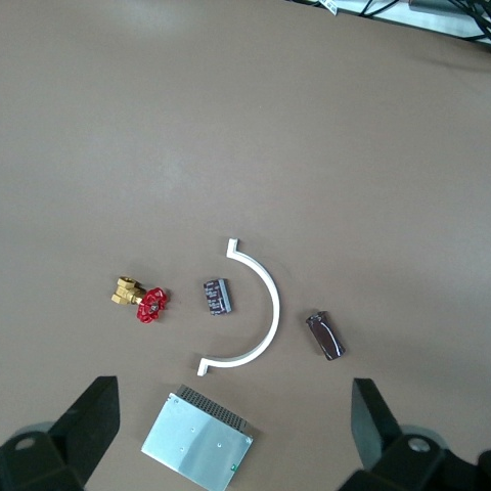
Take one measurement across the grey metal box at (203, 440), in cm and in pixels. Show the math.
Physical span ≈ 12.9 cm
Edge pixels: (158, 415), (240, 462)
Span in pixels = sqrt((240 - 158)^2 + (462 - 415)^2) = 95 px
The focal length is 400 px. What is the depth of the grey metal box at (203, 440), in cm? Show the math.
Depth = focal length * physical span / span in pixels = 400 * 12.9 / 95 = 54.3 cm
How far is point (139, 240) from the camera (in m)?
0.574
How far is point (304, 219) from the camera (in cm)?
55.1
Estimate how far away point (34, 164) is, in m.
0.583
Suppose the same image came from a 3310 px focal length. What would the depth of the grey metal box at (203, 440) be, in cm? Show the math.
Depth = focal length * physical span / span in pixels = 3310 * 12.9 / 95 = 449.5 cm
